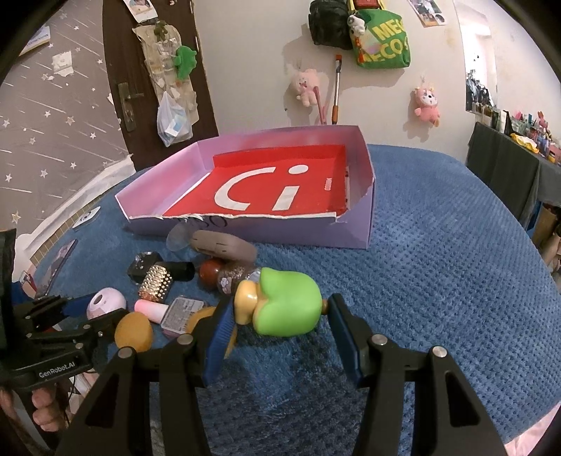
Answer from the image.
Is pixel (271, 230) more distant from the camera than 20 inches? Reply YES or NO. NO
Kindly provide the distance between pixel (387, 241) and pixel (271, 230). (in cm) 11 centimeters
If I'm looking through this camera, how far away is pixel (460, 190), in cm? 24 centimeters
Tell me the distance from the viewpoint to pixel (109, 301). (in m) 0.14 meters
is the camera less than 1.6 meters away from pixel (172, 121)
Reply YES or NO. YES
